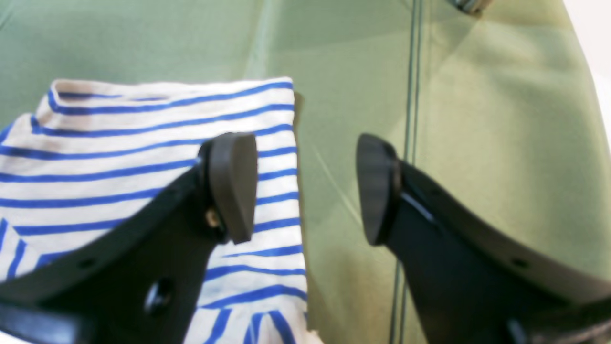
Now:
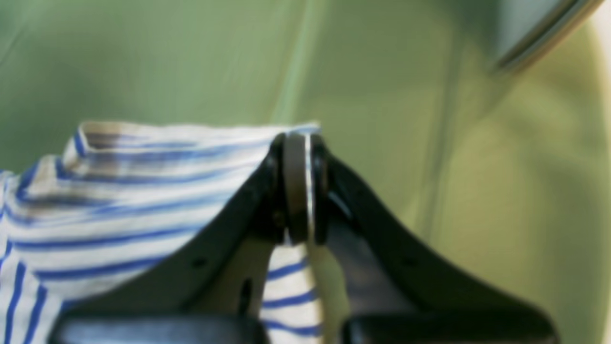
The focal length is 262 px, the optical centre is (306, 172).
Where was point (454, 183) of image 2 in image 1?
[428, 114]
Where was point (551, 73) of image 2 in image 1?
[508, 11]
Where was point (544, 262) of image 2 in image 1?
[522, 179]
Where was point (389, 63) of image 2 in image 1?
[354, 12]
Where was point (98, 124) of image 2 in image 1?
[70, 84]
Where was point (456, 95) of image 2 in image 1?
[421, 36]
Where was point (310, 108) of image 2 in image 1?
[282, 57]
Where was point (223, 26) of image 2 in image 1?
out of view
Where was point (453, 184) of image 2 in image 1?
[427, 116]
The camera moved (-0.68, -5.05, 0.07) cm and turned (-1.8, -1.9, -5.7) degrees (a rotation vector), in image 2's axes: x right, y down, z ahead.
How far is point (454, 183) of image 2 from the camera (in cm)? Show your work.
In image 1: (428, 114)
Lens distortion: small
With the camera's turn undone = (428, 114) rotated by (1.8, 1.9, 5.7) degrees = (445, 117)
Shift in y = 117 − 183 = -66 px
Pixels from centre = 117 − 172 = -55 px
Depth = (focal length × move down − pixels from centre × move ahead) ÷ shift = (262 × (-5.05) − (-55) × 0.07) ÷ (-66) = (-1323.1 − (-3.85)) ÷ (-66) = -1319.25 ÷ (-66) = 20.0 cm
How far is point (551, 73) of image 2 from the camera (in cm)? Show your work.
In image 1: (508, 11)
Lens distortion: small
With the camera's turn undone = (508, 11) rotated by (1.8, 1.9, 5.7) degrees = (543, 17)
Shift in y = 17 − 73 = -56 px
Pixels from centre = 17 − 172 = -155 px
Depth = (focal length × move down − pixels from centre × move ahead) ÷ shift = (262 × (-5.05) − (-155) × 0.07) ÷ (-56) = (-1323.1 − (-10.85)) ÷ (-56) = -1312.25 ÷ (-56) = 23.4 cm
